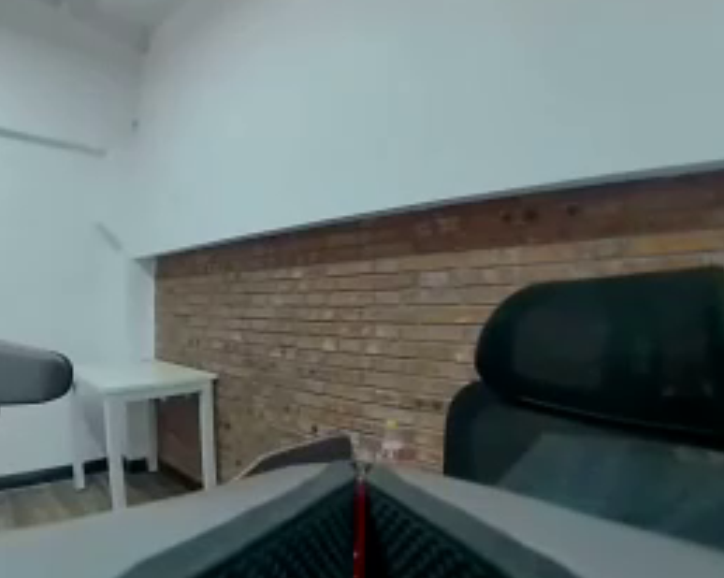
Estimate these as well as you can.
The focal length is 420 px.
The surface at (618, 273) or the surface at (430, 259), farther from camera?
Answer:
The surface at (430, 259)
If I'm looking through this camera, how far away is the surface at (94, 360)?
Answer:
~230 centimeters
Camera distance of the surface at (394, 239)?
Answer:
~142 centimeters
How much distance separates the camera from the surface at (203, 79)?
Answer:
~197 centimeters
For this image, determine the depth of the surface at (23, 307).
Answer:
~200 centimeters
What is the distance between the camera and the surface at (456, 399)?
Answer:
~64 centimeters
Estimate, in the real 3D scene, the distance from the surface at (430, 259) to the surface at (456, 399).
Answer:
~74 centimeters
